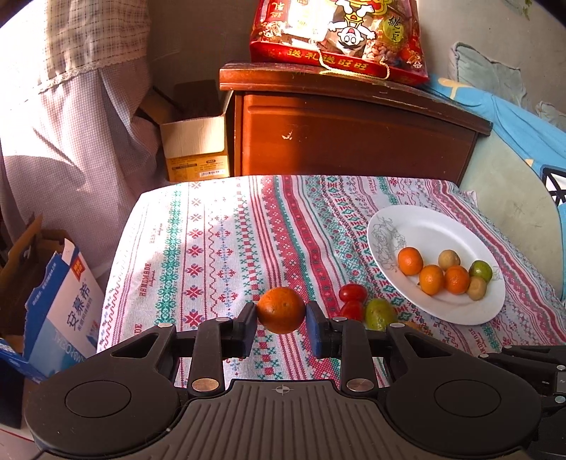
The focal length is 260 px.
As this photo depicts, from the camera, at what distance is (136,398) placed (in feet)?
0.165

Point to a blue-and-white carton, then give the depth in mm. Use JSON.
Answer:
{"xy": [63, 311], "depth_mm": 309}

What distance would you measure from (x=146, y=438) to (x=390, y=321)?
0.666 ft

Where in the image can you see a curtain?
[70,105]

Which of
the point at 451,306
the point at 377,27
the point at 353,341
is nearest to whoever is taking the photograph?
the point at 353,341

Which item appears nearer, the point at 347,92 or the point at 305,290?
the point at 305,290

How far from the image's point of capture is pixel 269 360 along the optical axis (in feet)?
0.626

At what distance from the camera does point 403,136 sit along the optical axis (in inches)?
14.65

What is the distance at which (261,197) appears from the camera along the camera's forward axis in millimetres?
347

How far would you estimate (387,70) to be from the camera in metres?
0.429

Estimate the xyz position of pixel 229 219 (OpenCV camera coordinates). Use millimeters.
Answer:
(-66, -31, 315)

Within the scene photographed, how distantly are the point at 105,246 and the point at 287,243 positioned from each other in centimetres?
38.6

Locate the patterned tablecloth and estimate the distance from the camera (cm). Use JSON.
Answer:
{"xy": [218, 248], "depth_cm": 27.8}

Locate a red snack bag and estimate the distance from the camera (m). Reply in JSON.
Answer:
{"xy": [336, 39], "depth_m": 0.404}

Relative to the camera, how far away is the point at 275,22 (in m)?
0.383

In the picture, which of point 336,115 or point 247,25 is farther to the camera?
point 247,25

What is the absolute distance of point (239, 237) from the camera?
292 millimetres

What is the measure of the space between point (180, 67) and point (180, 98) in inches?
3.81

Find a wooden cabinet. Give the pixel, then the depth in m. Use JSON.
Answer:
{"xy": [347, 134], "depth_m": 0.363}

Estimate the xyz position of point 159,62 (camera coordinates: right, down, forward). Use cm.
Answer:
(-34.1, -49.7, 53.4)

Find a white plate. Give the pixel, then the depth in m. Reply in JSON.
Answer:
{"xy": [434, 226], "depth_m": 0.337}

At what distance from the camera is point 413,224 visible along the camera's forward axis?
1.099 feet

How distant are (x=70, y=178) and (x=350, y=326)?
483 millimetres
